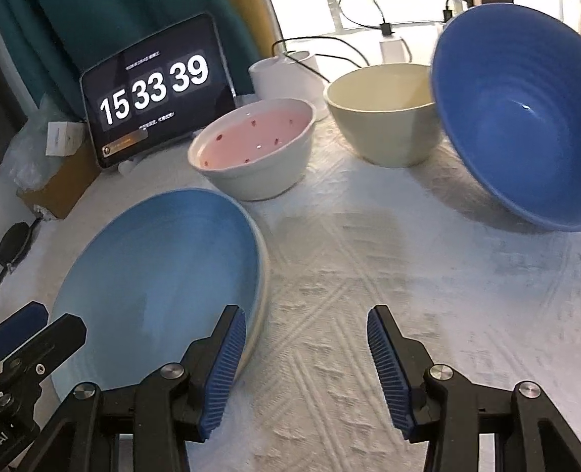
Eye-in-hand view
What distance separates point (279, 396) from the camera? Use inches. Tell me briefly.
From where the picture was taken, point (279, 396) is about 6.0 inches away.
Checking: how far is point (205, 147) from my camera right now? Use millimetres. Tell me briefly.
Along the camera's viewing axis, point (205, 147) is 293 millimetres out.
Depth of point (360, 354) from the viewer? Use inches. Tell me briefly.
From where the picture was taken, point (360, 354) is about 6.4 inches away.
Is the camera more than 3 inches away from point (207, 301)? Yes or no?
yes
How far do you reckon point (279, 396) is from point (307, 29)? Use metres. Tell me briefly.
The estimated distance from point (307, 29) to point (279, 396) is 2.012 metres.
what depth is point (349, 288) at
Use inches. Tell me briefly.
From the lens, point (349, 288) is about 7.7 inches away.
